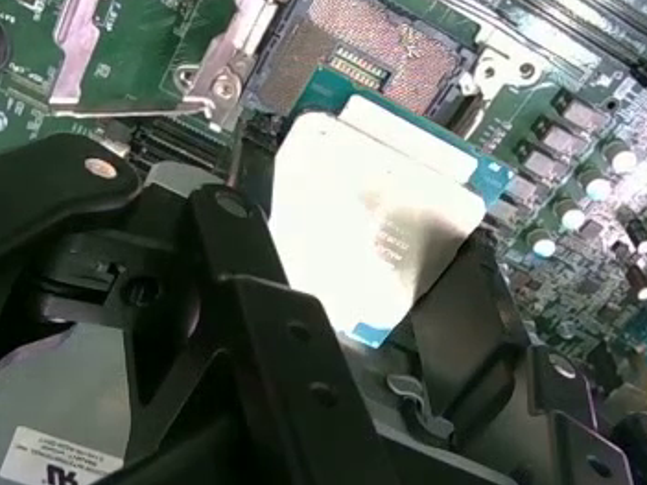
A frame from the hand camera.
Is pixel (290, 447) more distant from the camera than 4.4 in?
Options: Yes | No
No
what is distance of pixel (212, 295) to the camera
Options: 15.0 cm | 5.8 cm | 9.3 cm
9.3 cm
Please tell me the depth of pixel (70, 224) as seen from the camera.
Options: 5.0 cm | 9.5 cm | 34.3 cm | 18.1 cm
9.5 cm
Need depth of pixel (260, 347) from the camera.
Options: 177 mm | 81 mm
81 mm
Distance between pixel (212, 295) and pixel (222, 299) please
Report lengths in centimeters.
0.3 cm
